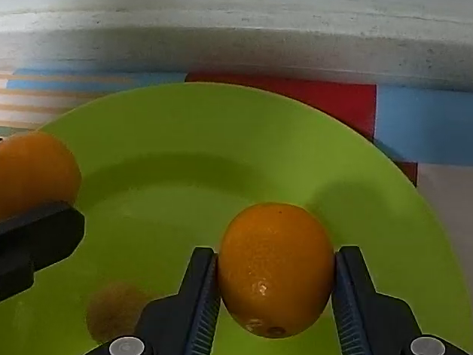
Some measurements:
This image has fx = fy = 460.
the depth move for the green plate at pixel (175, 159) to reach the orange at pixel (275, 251), relative to the camera, is closer
For the orange at pixel (275, 251) versus the green plate at pixel (175, 159) in the camera frame, the vertical direction is down.
The photo shows the green plate at pixel (175, 159), relative to the orange at pixel (275, 251), on the left.
